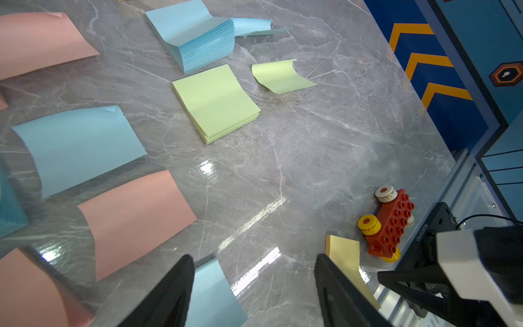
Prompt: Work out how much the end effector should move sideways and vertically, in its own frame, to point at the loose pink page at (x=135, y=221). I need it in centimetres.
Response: left by 11.2 cm, down by 3.6 cm

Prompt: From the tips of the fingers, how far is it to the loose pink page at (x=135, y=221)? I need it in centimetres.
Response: 13.5 cm

